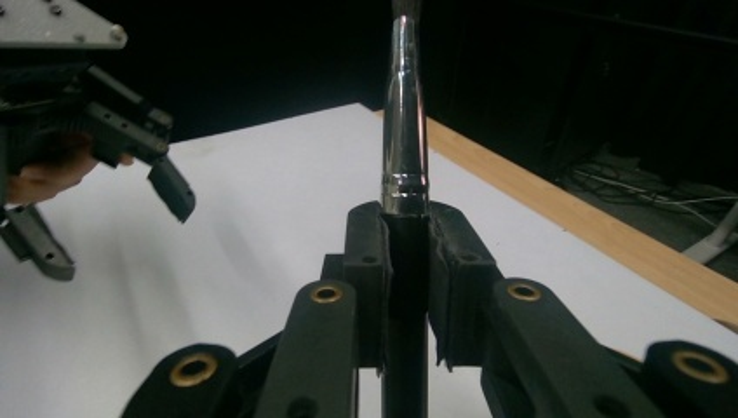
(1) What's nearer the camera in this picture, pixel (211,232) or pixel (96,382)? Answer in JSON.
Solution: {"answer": "pixel (96,382)"}
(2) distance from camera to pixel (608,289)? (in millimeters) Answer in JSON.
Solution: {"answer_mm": 331}
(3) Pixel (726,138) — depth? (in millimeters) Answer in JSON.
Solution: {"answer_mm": 1511}
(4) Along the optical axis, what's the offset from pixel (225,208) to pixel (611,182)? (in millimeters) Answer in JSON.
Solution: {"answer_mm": 1324}
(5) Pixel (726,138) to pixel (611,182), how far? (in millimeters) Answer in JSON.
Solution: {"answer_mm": 418}
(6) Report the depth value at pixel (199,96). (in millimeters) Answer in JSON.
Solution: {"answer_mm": 835}
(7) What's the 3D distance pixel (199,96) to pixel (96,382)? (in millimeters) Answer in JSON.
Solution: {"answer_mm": 717}
